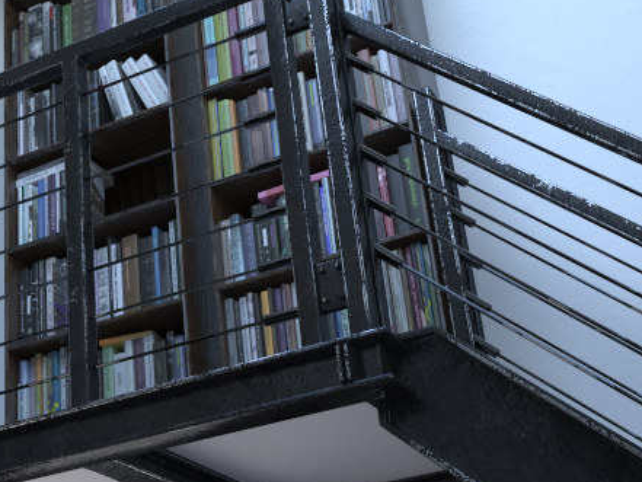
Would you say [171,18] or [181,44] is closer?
[171,18]

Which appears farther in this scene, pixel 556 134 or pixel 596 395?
pixel 556 134

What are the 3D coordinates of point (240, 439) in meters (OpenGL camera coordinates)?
(-0.16, -0.40, -2.61)

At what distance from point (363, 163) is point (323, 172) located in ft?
2.48

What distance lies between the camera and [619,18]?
3.29 metres

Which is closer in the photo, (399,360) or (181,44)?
(399,360)

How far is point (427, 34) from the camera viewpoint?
3.49 metres

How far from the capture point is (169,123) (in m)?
3.51

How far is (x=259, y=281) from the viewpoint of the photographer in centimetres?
312

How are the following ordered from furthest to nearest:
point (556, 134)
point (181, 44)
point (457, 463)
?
point (181, 44) > point (556, 134) > point (457, 463)

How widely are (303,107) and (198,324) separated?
605 millimetres

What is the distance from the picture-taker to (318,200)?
10.4 feet

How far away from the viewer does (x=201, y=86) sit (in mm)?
3395

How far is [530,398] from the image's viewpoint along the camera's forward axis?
2137 millimetres

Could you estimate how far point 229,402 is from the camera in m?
2.28

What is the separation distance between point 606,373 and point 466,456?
36.5 inches

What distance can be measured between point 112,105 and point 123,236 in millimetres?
385

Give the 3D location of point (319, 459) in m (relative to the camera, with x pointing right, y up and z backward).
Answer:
(-0.01, -0.47, -2.79)

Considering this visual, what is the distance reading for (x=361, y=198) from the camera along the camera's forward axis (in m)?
2.38

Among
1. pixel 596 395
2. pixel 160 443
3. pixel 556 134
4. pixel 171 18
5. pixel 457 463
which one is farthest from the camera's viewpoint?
pixel 556 134

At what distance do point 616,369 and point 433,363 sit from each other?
886mm

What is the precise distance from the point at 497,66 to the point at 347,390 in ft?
4.79

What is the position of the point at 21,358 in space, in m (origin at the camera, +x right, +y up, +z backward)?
(-0.80, -0.32, -3.40)
